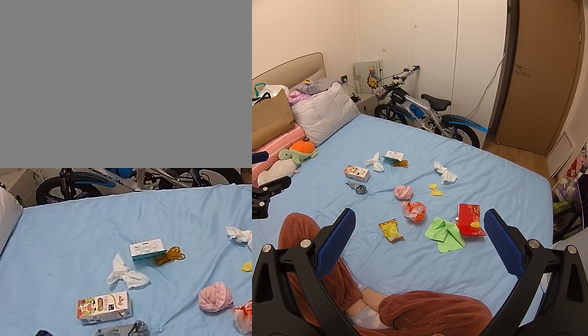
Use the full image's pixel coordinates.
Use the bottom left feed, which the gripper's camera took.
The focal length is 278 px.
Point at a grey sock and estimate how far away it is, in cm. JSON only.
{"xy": [123, 331], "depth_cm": 54.2}
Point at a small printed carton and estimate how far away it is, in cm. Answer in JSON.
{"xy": [103, 308], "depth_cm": 58.2}
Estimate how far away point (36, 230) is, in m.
0.90
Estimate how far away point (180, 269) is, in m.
0.68
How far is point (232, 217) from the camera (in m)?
0.78
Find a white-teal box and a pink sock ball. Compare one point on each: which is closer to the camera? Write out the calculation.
White-teal box: at (147, 250), depth ≈ 73.3 cm
Pink sock ball: at (214, 297), depth ≈ 55.8 cm
Comparison: 55.8 < 73.3
Closer to the camera: pink sock ball
